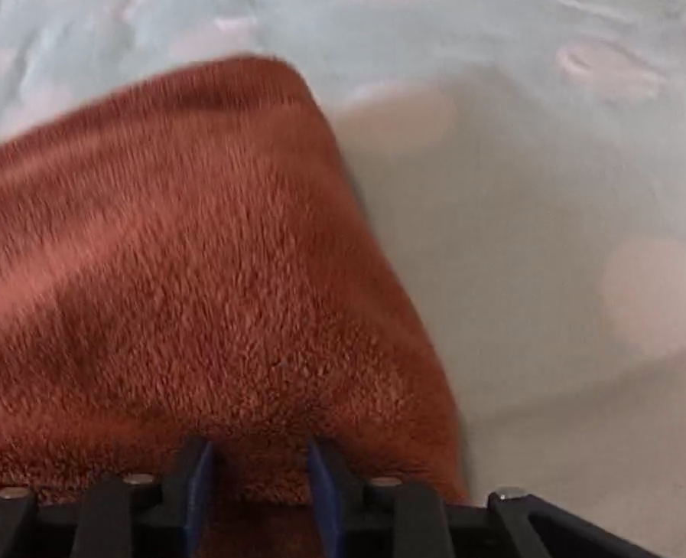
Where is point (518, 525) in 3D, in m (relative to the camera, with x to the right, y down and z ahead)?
(0.028, 0.037, 0.080)

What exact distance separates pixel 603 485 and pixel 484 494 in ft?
0.141

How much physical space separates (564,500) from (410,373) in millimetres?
80

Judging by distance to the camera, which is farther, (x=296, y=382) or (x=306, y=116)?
(x=306, y=116)

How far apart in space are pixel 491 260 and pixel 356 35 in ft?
0.735

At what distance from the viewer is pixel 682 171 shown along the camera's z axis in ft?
0.875

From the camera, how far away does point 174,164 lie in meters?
0.192

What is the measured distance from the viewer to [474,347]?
8.43 inches

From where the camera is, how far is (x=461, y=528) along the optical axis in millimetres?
89

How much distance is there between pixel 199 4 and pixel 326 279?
1.393 feet

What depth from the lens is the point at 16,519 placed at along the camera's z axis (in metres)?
0.070

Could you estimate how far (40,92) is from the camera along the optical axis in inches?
16.19

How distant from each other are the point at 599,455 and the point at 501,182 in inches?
5.52

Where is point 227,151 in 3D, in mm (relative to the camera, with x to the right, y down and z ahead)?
(-39, -44, 191)

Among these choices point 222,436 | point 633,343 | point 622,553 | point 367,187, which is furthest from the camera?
point 367,187

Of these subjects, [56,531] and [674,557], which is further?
[674,557]

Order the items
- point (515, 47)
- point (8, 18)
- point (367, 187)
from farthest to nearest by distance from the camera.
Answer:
point (8, 18) → point (515, 47) → point (367, 187)

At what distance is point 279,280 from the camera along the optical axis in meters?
0.151

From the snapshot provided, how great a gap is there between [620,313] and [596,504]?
0.082m

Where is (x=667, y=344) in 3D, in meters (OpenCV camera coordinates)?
(0.132, 0.024, 0.205)

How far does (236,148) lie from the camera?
0.632 ft

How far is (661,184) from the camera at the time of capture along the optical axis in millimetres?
262

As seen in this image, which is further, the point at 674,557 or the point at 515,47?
the point at 515,47
